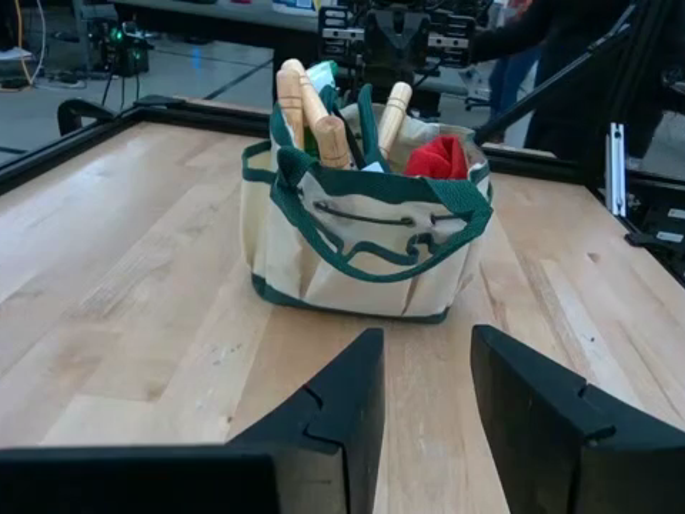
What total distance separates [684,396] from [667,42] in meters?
0.586

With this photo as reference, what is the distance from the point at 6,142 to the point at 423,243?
335.7cm

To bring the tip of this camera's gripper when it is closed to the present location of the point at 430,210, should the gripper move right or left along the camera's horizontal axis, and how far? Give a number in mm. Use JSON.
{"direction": "right", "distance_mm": 35}

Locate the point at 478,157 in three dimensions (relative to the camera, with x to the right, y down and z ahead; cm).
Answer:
(9.5, -6.9, 31.3)

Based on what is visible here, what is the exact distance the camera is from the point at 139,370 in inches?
12.19

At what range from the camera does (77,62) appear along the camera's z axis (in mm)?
4304

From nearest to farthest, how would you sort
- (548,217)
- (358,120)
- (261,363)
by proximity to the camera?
(261,363) → (358,120) → (548,217)

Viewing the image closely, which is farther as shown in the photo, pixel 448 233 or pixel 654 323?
pixel 654 323

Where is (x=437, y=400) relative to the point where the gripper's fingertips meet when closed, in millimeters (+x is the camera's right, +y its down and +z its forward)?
(45, 77, 199)

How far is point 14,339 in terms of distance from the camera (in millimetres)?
324

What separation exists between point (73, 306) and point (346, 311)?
204 mm

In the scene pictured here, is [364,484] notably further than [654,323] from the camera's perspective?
No

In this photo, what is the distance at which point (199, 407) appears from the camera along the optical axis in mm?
288

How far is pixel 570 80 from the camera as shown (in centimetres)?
66.0

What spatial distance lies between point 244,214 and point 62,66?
15.821 feet

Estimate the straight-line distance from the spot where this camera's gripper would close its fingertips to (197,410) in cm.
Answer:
22.0

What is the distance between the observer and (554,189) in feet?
2.294

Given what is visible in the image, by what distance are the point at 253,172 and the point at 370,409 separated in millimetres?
276

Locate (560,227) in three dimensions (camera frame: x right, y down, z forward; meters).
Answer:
(0.282, -0.038, 0.577)

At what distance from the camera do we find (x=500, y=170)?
0.735 metres

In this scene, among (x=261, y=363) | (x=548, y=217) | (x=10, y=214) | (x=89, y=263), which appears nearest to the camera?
(x=261, y=363)

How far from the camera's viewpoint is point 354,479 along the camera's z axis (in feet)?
0.215

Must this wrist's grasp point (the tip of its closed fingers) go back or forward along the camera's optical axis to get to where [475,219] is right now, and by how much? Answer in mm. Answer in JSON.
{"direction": "forward", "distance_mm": 135}

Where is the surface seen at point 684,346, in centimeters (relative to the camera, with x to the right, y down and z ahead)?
(30.5, 8.0, 38.4)

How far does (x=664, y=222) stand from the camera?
0.745 meters

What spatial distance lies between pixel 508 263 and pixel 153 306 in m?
0.343
